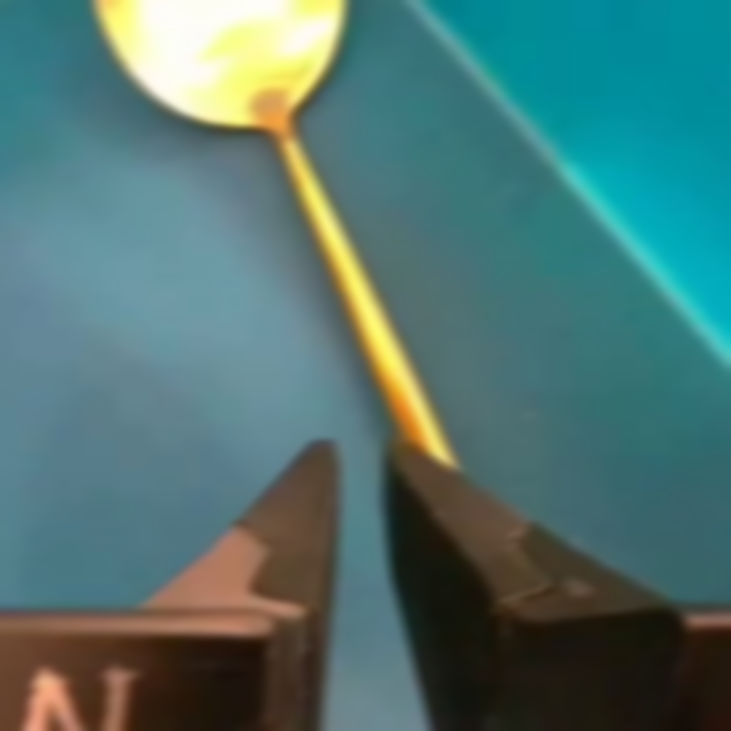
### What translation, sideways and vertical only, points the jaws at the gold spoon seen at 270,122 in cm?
1.9 left, 5.3 up

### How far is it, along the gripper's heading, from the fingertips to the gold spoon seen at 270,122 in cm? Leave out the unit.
5.9

